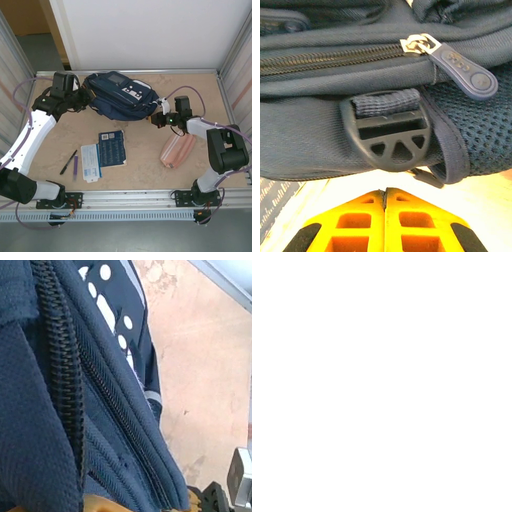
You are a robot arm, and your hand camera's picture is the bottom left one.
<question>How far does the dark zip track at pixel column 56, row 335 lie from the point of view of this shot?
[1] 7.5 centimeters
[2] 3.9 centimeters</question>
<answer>1</answer>
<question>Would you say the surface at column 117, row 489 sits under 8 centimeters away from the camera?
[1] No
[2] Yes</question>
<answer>1</answer>
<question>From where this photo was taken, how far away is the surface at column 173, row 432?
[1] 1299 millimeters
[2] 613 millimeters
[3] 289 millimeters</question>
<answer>2</answer>
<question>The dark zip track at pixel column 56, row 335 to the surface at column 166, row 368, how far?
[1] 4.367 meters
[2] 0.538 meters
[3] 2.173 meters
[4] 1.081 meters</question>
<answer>2</answer>
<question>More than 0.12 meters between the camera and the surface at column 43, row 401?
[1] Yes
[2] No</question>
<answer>2</answer>
